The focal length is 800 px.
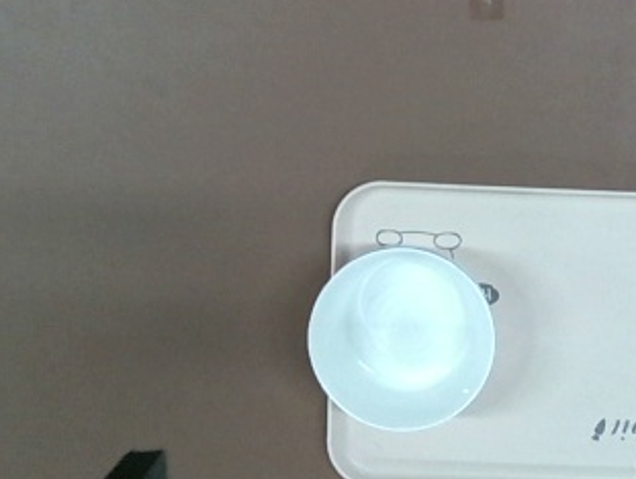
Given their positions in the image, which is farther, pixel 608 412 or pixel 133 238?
pixel 133 238

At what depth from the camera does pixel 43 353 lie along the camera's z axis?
24.43 inches

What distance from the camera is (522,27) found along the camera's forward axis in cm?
52.0

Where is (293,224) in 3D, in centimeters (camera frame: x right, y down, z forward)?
(-1.6, -1.1, 57.2)

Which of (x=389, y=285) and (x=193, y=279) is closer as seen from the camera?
(x=389, y=285)

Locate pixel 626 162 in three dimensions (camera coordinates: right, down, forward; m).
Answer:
(0.213, -0.052, 0.523)

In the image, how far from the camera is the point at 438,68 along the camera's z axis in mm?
535

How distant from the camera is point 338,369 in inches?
21.41

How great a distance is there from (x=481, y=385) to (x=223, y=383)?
0.630 feet

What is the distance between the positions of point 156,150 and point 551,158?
277 mm

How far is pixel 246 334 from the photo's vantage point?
1.943 feet

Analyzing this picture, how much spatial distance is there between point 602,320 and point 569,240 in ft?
0.203

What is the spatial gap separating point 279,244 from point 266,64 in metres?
0.126

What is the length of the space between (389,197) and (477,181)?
6.2cm

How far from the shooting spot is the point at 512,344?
0.558 metres

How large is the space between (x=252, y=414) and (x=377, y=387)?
101mm

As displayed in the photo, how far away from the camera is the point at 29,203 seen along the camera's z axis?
1.978 feet

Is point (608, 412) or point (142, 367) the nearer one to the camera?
point (608, 412)

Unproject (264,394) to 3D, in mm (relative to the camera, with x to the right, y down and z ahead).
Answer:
(-36, 110, 597)

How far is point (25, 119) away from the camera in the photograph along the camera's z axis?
1.945ft

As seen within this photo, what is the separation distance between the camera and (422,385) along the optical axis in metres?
0.553
